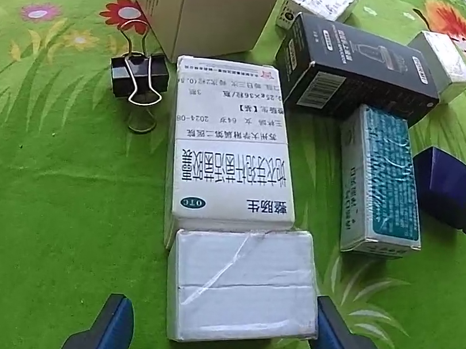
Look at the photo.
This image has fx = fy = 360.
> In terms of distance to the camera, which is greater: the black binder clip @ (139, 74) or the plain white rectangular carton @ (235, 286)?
the black binder clip
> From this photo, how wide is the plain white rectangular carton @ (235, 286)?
1.3 in
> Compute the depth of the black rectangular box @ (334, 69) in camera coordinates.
5.7 in
